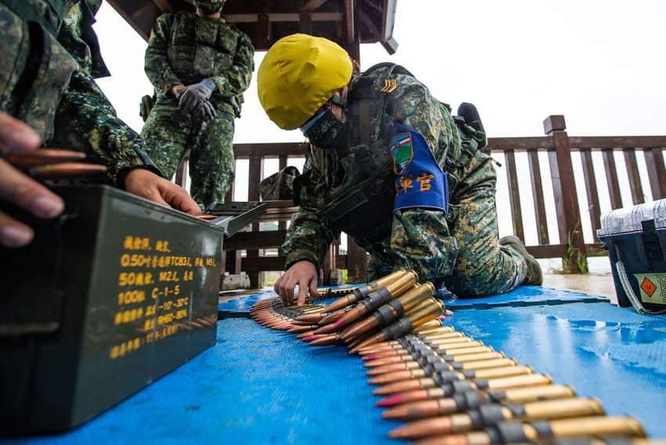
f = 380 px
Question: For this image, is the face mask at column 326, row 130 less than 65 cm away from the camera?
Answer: nope

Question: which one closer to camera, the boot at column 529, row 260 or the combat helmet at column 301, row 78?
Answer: the combat helmet

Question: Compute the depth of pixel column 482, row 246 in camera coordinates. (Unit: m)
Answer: 1.184 m

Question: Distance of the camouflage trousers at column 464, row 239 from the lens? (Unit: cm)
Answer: 118.3 cm

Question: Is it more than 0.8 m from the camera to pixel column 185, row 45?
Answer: yep

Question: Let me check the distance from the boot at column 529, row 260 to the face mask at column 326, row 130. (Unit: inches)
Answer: 39.6 in

